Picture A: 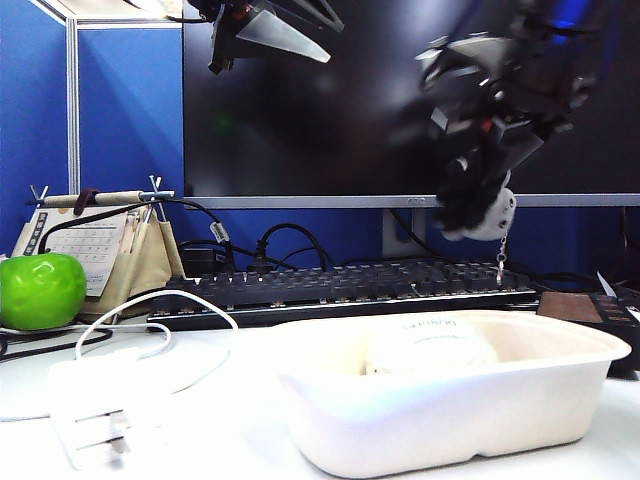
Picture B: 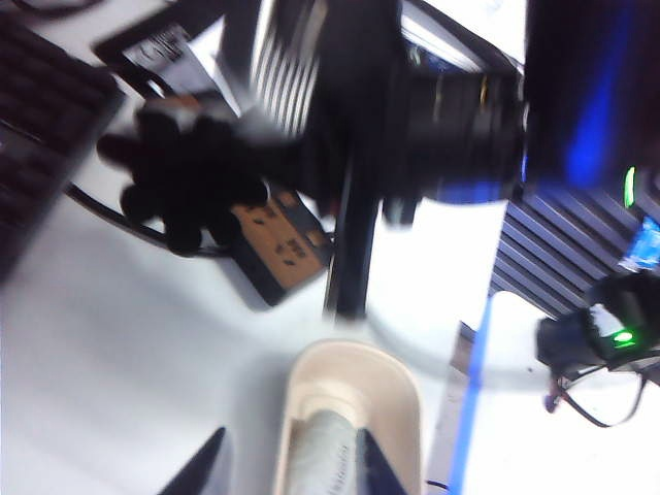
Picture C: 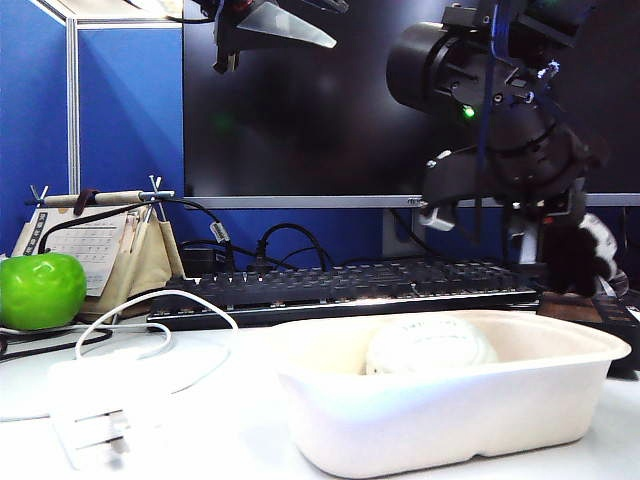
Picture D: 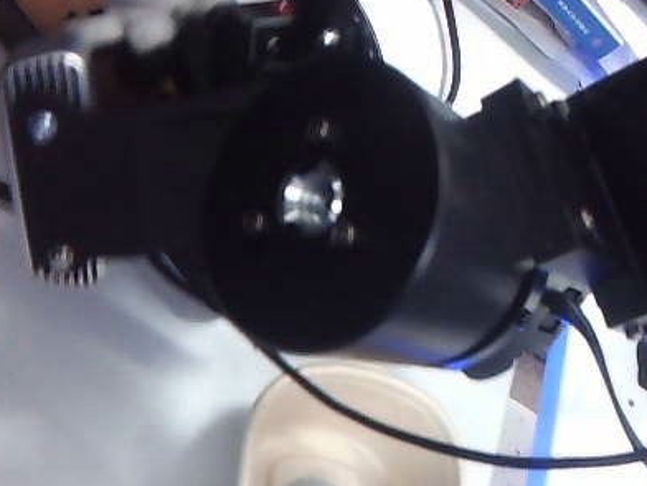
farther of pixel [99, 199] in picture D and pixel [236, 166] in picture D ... pixel [99, 199] in picture D
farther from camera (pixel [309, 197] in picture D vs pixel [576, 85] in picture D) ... pixel [576, 85] in picture D
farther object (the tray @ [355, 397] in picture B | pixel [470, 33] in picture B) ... pixel [470, 33] in picture B
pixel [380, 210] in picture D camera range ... 5.7 inches
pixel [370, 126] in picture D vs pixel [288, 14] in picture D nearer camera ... pixel [370, 126] in picture D
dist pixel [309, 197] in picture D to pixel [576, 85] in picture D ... 21.6 inches
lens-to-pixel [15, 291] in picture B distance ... 12.1 inches
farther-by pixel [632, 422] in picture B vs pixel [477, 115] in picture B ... 14.4 inches
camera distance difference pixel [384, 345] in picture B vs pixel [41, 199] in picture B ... 4.8 inches
